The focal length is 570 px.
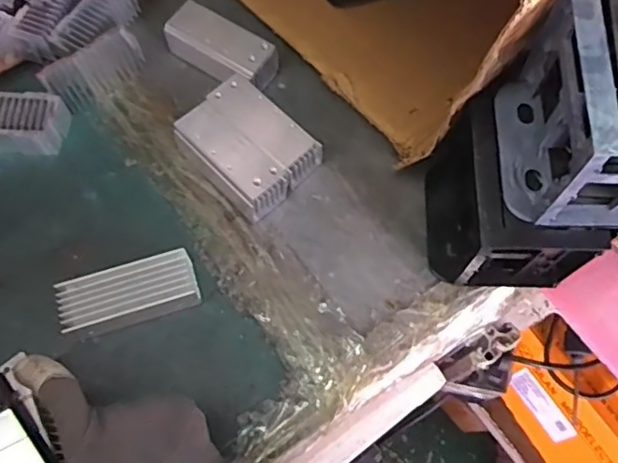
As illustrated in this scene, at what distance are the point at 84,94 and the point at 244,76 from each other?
0.156 meters

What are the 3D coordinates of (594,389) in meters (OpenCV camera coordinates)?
(0.343, 0.190, 0.682)

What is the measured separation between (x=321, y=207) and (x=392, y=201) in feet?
0.208

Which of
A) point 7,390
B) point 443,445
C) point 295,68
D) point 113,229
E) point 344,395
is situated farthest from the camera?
point 443,445

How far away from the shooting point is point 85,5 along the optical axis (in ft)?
1.788

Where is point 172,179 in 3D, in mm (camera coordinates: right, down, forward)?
(-121, -46, 514)

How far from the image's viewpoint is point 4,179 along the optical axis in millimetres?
523

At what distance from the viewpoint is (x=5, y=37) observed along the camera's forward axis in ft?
1.723

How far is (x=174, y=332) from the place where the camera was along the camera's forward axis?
0.461 metres

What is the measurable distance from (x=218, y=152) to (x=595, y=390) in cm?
53.0

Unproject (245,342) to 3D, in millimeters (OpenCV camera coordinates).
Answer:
(-51, 88, 458)

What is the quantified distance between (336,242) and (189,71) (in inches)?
9.04

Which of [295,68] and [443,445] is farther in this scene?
[443,445]

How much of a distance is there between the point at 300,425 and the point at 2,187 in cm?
33.4

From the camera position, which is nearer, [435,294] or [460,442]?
[435,294]

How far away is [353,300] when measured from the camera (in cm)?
47.2

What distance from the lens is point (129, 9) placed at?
0.563 meters

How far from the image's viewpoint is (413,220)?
19.66 inches

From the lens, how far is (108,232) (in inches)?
19.56

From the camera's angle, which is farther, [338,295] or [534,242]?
[338,295]

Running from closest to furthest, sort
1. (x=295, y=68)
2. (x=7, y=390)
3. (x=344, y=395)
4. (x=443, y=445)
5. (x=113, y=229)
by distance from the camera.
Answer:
1. (x=7, y=390)
2. (x=344, y=395)
3. (x=113, y=229)
4. (x=295, y=68)
5. (x=443, y=445)

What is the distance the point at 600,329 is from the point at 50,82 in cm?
52.1

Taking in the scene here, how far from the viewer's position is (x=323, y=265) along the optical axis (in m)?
0.485
